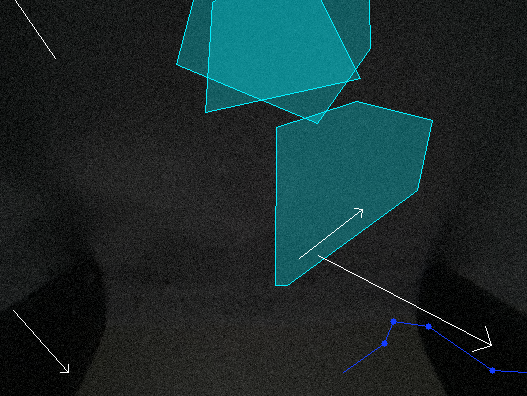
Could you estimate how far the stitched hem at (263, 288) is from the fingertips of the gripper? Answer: The stitched hem at (263, 288) is located 0.4 centimeters from the end effector's fingertips.
